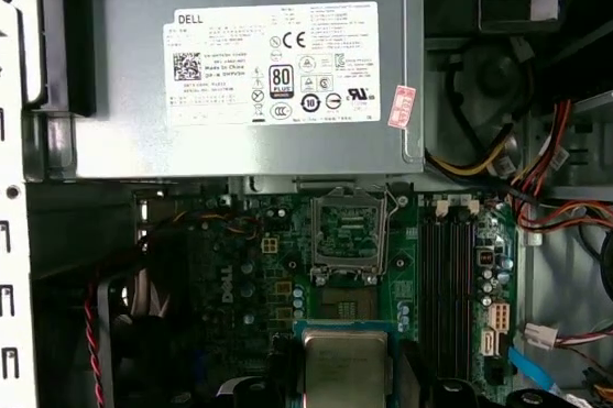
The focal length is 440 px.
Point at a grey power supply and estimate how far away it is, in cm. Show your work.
Location: (254, 67)
Endpoints: (96, 64), (422, 59)
Apparent span = sqrt((422 - 96)^2 + (64 - 59)^2) = 326 px
Actual span ≈ 11.8 cm
Distance = focal length * actual span / apparent span = 440 * 11.8 / 326 = 15.9 cm
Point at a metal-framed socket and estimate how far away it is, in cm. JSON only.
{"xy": [351, 232], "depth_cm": 30.2}
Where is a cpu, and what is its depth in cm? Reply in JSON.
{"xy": [345, 373], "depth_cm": 15.6}
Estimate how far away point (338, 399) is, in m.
0.157
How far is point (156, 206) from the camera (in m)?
0.280
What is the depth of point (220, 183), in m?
0.309
